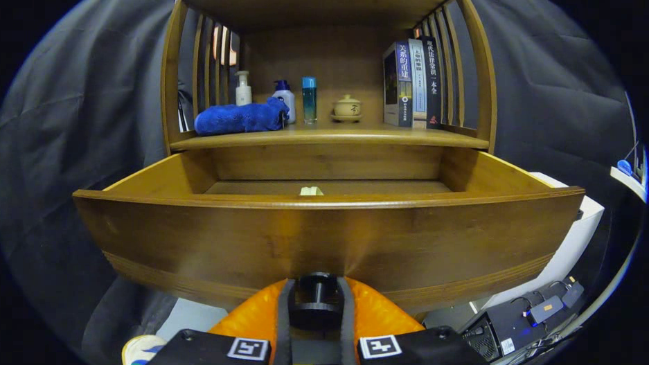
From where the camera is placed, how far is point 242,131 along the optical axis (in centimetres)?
40.9

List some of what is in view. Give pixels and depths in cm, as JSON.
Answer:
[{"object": "folded blue towel", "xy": [242, 118], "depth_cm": 40.2}, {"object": "wooden countertop", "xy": [352, 136], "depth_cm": 32.0}, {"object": "teal bottle", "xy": [309, 99], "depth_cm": 58.5}, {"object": "small ceramic jar", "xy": [348, 108], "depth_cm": 58.1}, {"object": "white pump bottle", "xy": [243, 88], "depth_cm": 56.5}, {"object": "wooden drawer", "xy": [325, 235], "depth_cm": 13.4}]

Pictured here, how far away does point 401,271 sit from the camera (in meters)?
0.14

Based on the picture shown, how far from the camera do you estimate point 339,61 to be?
60.3 centimetres

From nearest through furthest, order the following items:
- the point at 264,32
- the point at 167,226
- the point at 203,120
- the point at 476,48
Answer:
1. the point at 167,226
2. the point at 476,48
3. the point at 203,120
4. the point at 264,32

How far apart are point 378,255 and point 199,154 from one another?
39.5 centimetres

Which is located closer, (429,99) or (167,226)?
(167,226)

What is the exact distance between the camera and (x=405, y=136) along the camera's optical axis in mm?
313

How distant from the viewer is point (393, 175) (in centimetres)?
44.4

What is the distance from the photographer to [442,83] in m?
0.43

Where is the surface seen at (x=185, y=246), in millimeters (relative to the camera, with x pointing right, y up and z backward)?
(-108, -57, -142)

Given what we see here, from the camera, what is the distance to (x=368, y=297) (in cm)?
11.4

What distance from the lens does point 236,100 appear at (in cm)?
57.8

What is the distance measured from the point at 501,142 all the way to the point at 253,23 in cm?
132.3

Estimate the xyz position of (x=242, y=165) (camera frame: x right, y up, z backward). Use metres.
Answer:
(-0.175, 0.040, -0.450)

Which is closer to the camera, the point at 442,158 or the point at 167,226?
the point at 167,226

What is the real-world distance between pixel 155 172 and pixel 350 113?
0.50 m

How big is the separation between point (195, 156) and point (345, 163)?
11.69 inches
